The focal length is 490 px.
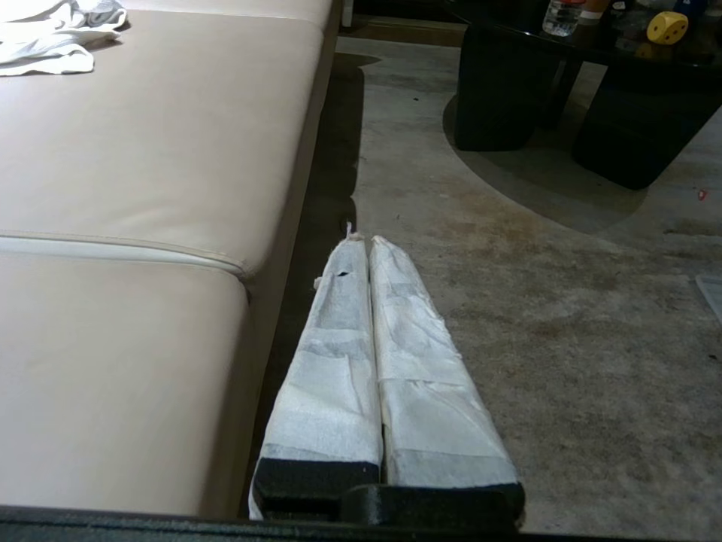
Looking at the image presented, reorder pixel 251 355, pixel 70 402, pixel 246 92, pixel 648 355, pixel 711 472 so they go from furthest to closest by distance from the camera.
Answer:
pixel 648 355 > pixel 711 472 > pixel 246 92 > pixel 251 355 > pixel 70 402

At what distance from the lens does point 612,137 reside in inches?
56.14

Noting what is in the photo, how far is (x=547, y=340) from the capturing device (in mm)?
1003

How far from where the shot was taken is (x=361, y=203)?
1276mm

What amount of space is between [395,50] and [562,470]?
5.929 feet

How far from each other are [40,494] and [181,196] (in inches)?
12.45

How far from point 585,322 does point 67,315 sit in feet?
3.220

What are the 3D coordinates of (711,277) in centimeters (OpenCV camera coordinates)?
(81.6, 1.6, 120.3)

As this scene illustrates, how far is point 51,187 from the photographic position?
0.495 meters

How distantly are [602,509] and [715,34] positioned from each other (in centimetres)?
103.1

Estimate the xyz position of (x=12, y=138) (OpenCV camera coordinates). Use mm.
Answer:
(-419, -160, 550)

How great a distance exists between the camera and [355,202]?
127.3 cm

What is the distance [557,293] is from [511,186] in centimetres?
41.3

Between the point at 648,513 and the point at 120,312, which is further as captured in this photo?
the point at 648,513

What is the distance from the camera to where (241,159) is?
57.4 cm

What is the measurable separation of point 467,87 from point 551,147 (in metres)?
0.386

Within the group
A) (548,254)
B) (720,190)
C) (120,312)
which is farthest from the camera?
(720,190)

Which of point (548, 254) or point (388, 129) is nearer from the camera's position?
point (548, 254)

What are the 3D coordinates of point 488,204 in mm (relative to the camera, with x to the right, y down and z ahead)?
(335, -176, 1327)

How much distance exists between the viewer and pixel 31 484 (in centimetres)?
27.8

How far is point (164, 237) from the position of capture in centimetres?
45.9

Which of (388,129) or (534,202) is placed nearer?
(534,202)

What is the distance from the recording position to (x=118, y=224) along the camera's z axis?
1.526 feet
